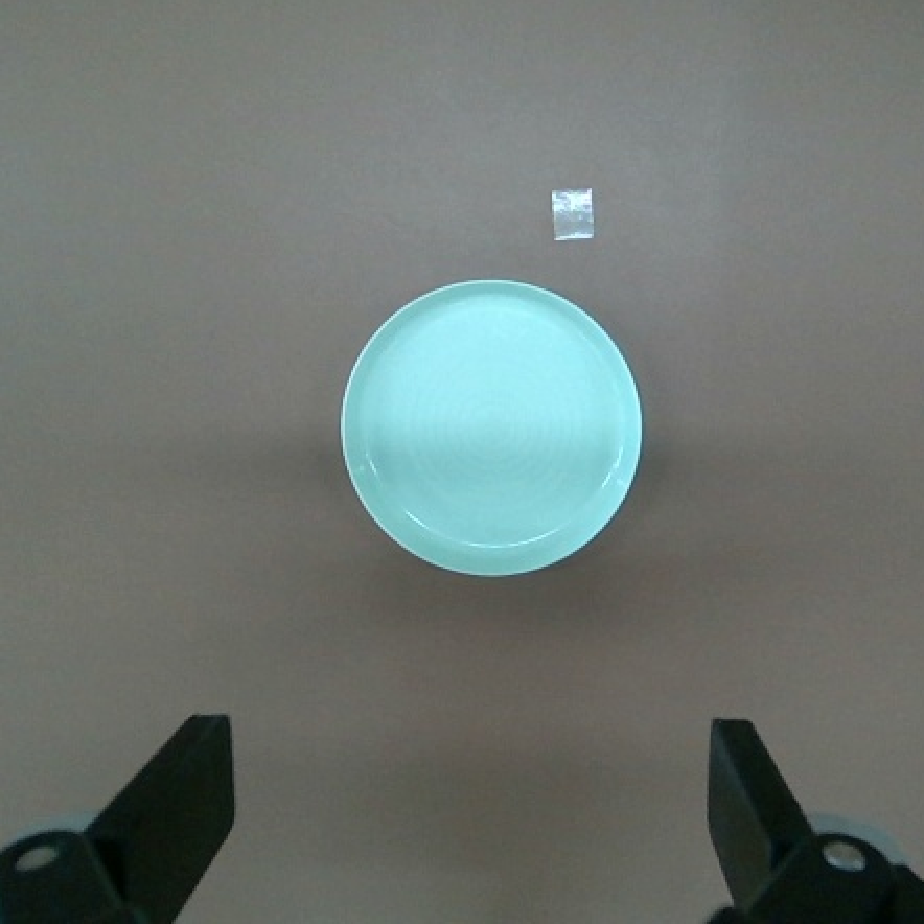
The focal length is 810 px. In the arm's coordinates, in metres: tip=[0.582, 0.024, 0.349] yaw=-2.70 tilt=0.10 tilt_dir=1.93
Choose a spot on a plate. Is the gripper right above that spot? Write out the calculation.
Plate: pixel (492, 423)
Where the gripper would land: (513, 427)
Gap right in the picture ≈ -0.013 m
Gap up in the picture ≈ 0.003 m
Picture right, in the arm's axes = (cos(yaw), sin(yaw)) = (cos(-2.70), sin(-2.70)) = (-0.904, -0.427)
Picture up, in the arm's axes = (-sin(yaw), cos(yaw)) = (0.427, -0.904)
Move = gap right · picture right + gap up · picture up = -0.013 · (-0.904, -0.427) + 0.003 · (0.427, -0.904) = (0.013, 0.003) m
New position = tip + move = (0.582, 0.024) + (0.013, 0.003) = (0.595, 0.027) m
Distance to move = √(0.013² + 0.003²) = 0.013 m
Lined up (within 0.02 m)? 0.013 < 0.02, so yes
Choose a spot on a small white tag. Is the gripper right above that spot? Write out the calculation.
Small white tag: pixel (571, 203)
Where the gripper would land: (513, 427)
Gap right in the picture ≈ 0.038 m
Gap up in the picture ≈ 0.137 m
Picture right, in the arm's axes = (cos(yaw), sin(yaw)) = (cos(-2.70), sin(-2.70)) = (-0.904, -0.427)
Picture up, in the arm's axes = (-sin(yaw), cos(yaw)) = (0.427, -0.904)
Move = gap right · picture right + gap up · picture up = 0.038 · (-0.904, -0.427) + 0.137 · (0.427, -0.904) = (0.024, -0.140) m
New position = tip + move = (0.582, 0.024) + (0.024, -0.140) = (0.606, -0.116) m
Distance to move = √(0.024² + (-0.140)²) = 0.142 m
Lined up (within 0.02 m)? 0.142 ≥ 0.02, so no
